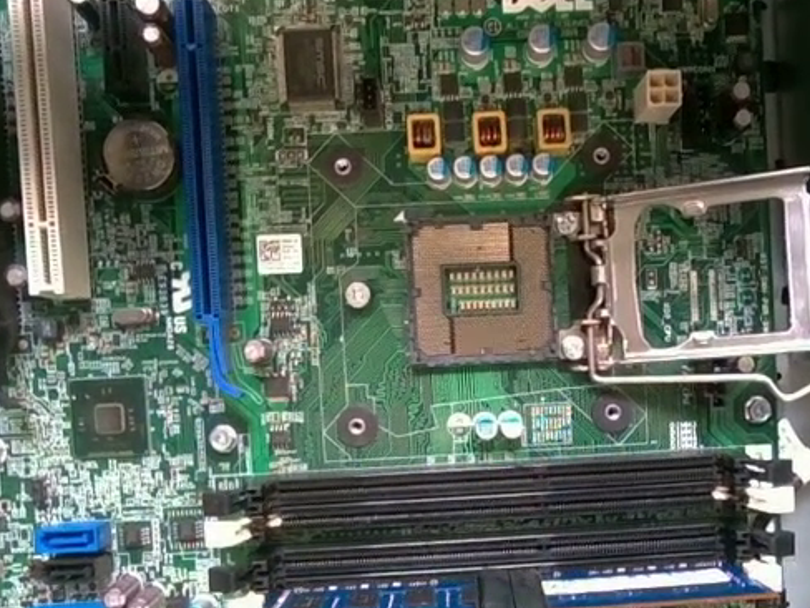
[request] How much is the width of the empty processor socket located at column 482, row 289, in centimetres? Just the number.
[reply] 4.0
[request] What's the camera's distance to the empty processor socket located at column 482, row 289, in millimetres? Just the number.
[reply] 190
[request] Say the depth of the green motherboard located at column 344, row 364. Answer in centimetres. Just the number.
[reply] 19.0
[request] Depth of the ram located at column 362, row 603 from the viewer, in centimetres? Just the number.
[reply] 17.4
